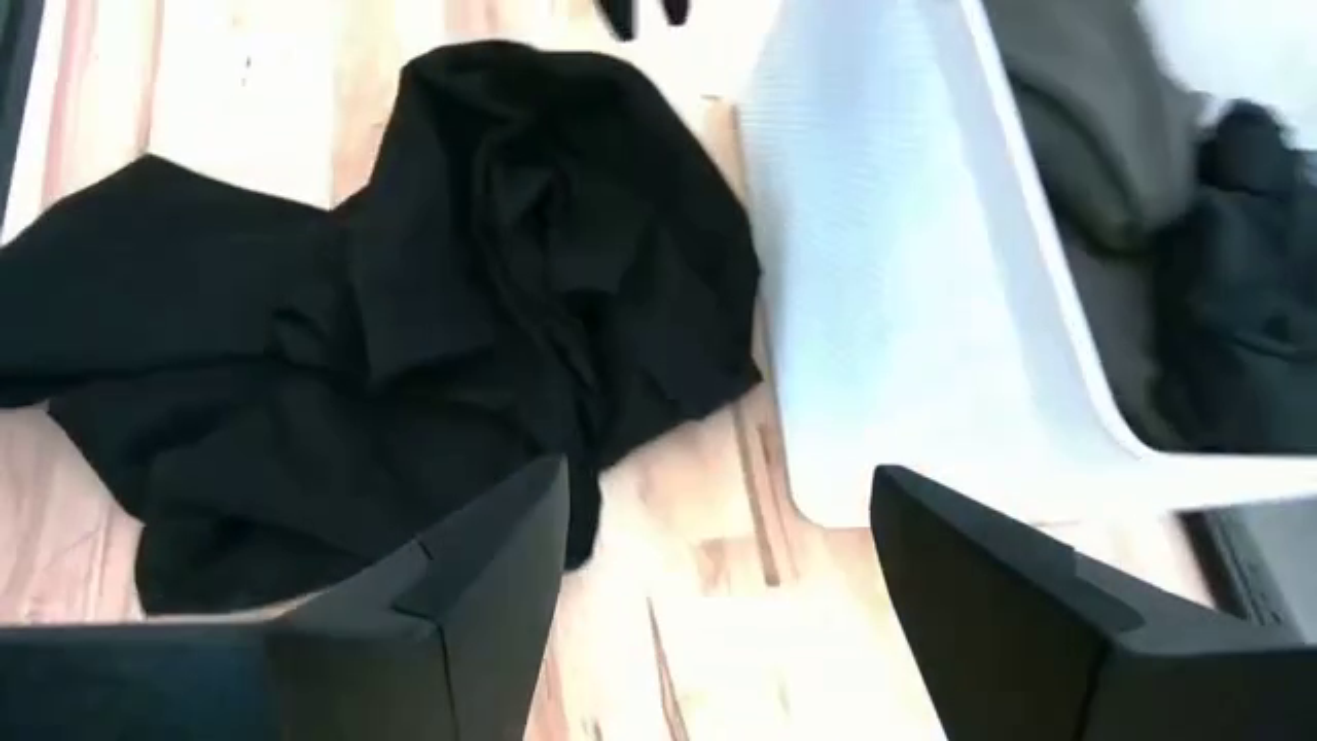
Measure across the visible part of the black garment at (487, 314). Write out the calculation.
True span ≈ 32.6 cm
Edges: (92, 461), (746, 218)
Span in pixels = √((746 - 92)² + (461 - 218)²) = 698 px
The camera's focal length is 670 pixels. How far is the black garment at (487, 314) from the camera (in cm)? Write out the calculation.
Distance from the camera = focal length · true span / span in pixels = 670 · 32.6 / 698 = 31.3 cm
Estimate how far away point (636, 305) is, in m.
0.345
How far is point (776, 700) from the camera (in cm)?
35.2
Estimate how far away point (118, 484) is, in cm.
27.6
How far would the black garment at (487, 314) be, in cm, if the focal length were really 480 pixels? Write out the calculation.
Distance from the camera = focal length · true span / span in pixels = 480 · 32.6 / 698 = 22.4 cm
